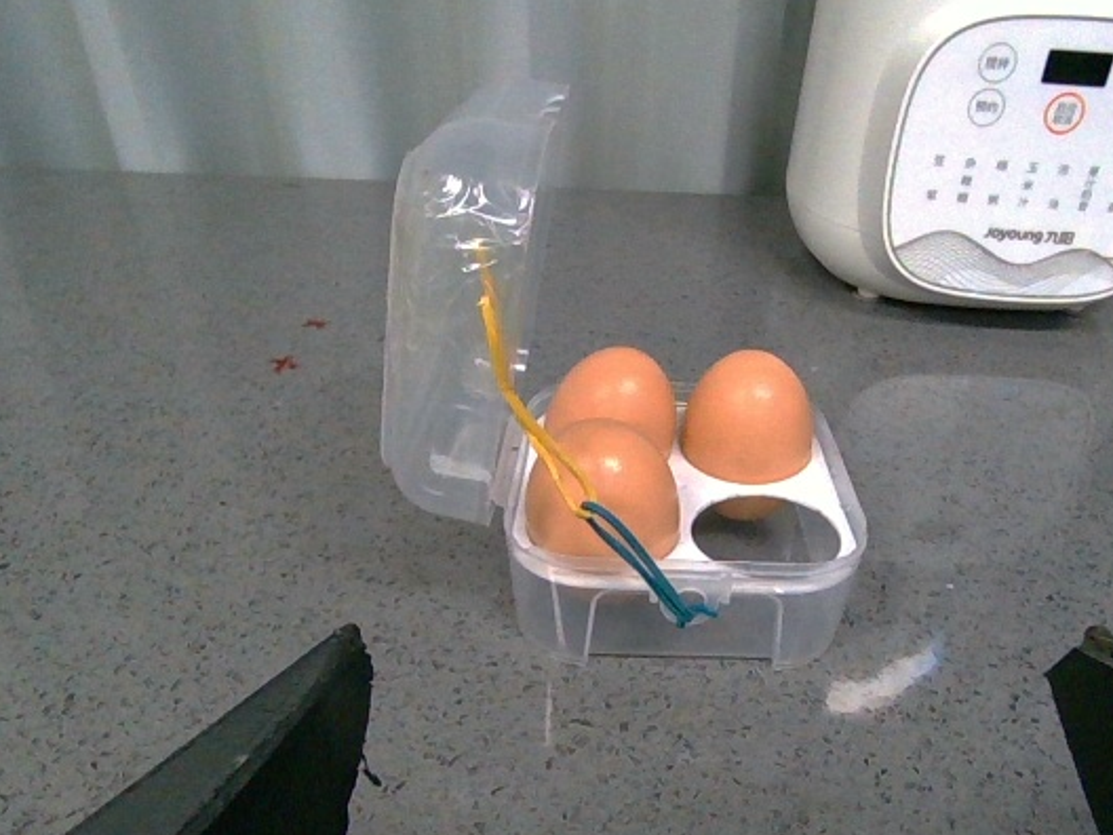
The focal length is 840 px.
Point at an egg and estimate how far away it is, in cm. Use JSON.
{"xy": [622, 384], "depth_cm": 25.7}
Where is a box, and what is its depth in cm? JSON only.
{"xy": [473, 199], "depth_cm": 16.7}
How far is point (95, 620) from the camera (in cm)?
24.1
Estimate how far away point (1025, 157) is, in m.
0.40
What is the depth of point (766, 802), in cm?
20.1
